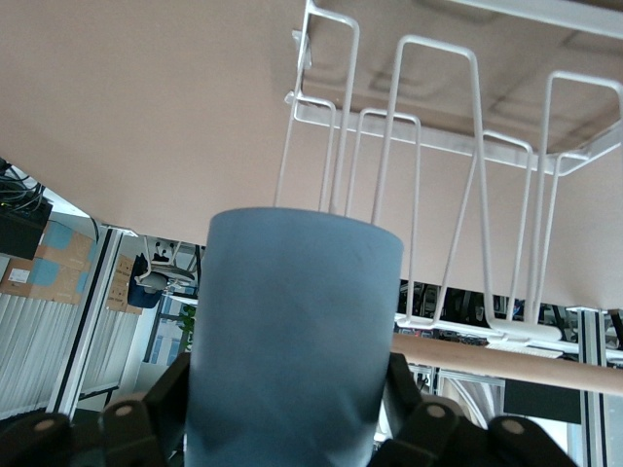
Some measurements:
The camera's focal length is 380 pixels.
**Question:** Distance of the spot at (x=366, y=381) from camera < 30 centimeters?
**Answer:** Yep.

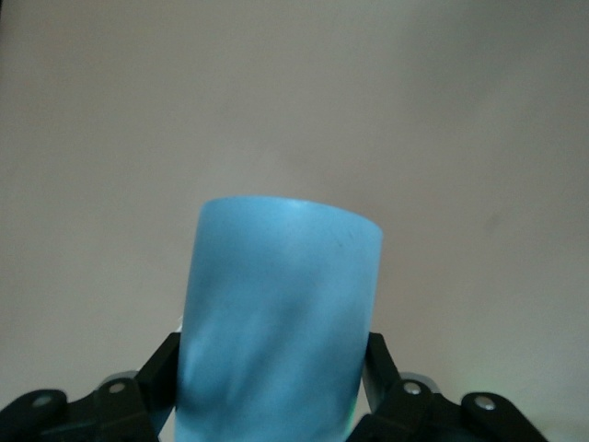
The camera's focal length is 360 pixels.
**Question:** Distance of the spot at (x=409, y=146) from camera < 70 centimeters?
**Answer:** Yep.

